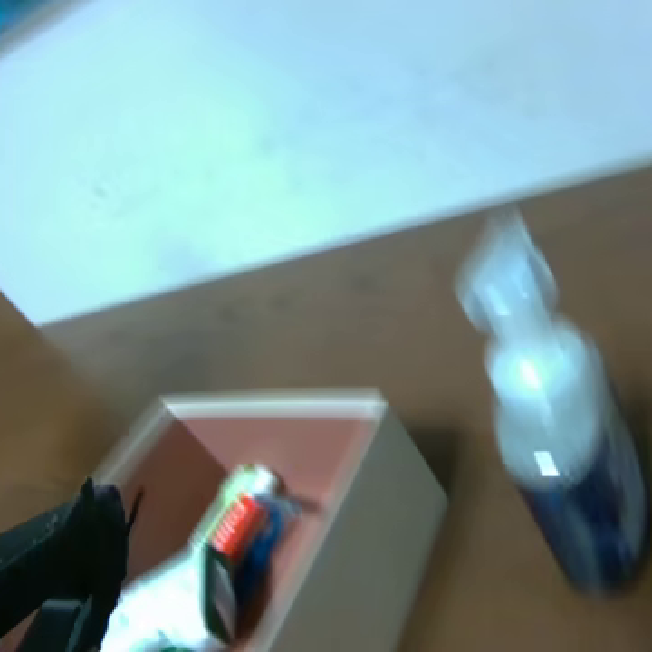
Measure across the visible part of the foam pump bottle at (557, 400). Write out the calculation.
True size ≈ 4.9 cm
Opposite edges: (494, 425), (607, 381)
Apparent size = √((607 - 494)² + (425 - 381)²) = 121 px
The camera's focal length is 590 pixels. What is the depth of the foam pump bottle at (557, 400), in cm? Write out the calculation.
Depth = focal length · true size / apparent size = 590 · 4.9 / 121 = 23.9 cm
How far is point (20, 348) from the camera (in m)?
0.966
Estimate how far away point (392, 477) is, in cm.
30.8
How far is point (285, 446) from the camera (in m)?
0.394
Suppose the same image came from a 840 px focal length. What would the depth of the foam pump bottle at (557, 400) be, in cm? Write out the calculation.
Depth = focal length · true size / apparent size = 840 · 4.9 / 121 = 34.0 cm
